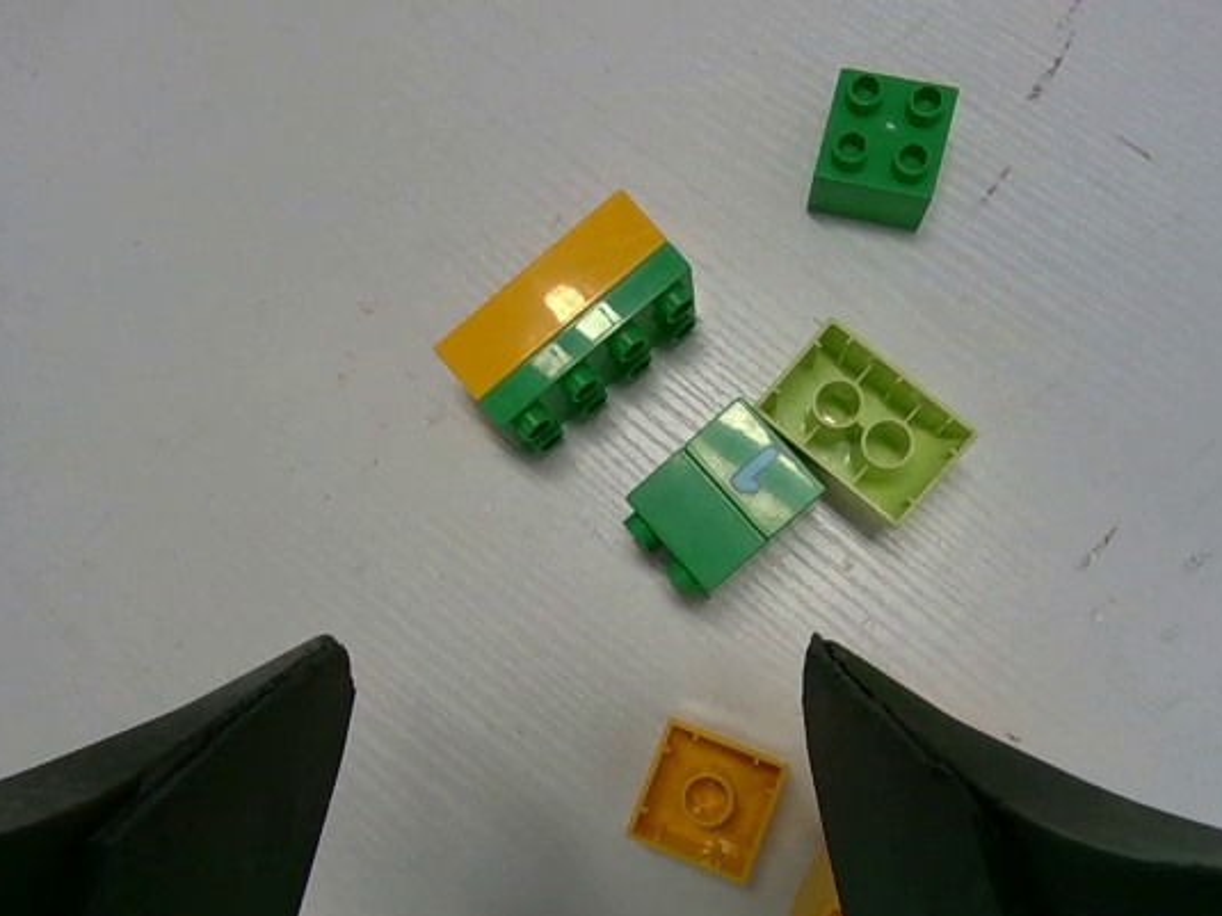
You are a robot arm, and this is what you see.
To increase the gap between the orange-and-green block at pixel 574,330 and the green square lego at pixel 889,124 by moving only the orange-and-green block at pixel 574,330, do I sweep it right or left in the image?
left
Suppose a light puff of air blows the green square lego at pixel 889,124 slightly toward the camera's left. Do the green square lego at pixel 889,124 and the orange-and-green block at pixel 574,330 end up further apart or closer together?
closer together
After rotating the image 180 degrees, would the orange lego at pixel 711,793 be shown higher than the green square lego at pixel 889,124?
yes
